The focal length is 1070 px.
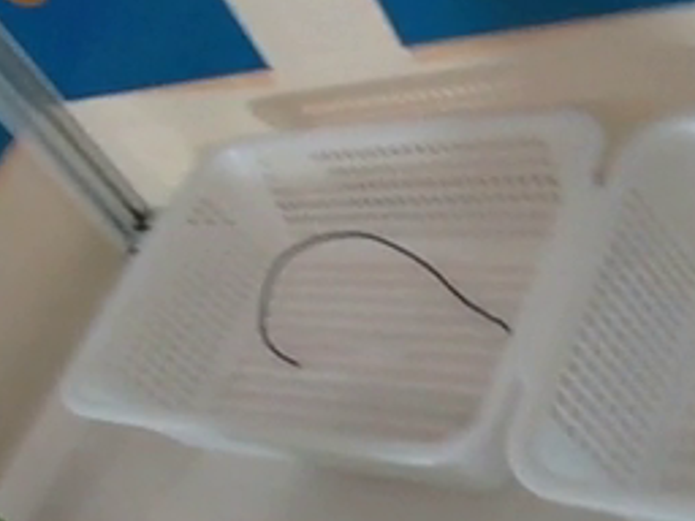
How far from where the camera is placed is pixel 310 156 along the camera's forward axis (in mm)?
820

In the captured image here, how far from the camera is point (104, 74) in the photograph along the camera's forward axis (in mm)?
950

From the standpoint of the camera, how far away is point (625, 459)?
0.590 m

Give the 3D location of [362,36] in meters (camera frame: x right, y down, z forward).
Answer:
(0.011, -0.163, 0.796)

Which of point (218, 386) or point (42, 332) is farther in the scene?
point (42, 332)

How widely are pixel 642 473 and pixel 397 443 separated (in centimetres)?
14.1

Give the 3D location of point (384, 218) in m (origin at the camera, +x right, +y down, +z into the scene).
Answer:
(0.028, -0.031, 0.829)

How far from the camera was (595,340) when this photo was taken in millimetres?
593

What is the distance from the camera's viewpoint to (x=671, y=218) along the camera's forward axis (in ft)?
2.138

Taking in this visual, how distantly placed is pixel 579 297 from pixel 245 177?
0.352 m

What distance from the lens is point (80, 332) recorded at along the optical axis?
3.413ft

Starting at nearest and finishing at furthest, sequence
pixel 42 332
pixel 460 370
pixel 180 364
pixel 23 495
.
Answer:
pixel 460 370
pixel 180 364
pixel 23 495
pixel 42 332

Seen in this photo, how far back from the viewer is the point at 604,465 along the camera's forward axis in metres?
0.573

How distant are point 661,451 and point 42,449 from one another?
0.527 metres

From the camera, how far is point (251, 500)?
741mm

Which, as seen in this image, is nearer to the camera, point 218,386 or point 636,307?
point 636,307

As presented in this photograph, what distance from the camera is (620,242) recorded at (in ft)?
2.028

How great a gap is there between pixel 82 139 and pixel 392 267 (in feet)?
1.251

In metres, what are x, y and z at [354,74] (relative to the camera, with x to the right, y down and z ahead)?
(0.005, -0.141, 0.831)

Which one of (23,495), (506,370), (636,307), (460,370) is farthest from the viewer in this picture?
(23,495)

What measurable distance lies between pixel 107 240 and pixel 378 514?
1.727ft

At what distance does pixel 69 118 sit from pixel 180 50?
0.186 metres

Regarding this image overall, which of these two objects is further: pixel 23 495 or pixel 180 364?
pixel 23 495
